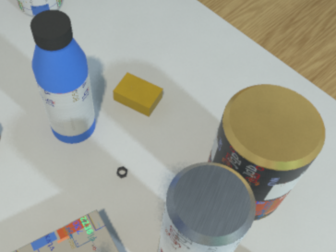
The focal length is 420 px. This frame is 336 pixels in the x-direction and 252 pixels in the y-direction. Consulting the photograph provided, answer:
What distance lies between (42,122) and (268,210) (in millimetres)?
235

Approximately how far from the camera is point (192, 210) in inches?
9.57

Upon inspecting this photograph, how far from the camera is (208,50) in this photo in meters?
0.492

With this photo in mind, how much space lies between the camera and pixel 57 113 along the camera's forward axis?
0.369 metres

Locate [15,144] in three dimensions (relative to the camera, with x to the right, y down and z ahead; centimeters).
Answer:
(-15.1, 1.8, 40.9)

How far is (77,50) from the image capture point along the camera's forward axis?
332 millimetres

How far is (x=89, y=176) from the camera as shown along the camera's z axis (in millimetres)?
396

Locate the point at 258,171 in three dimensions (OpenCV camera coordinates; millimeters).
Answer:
(63, 32, 301)

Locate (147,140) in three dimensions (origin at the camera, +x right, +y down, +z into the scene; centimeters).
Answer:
(-2.1, 1.5, 42.2)

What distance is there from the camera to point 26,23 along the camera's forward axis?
497 mm

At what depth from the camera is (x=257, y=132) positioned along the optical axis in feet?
0.997

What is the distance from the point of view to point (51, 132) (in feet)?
1.375

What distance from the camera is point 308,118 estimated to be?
0.313 meters
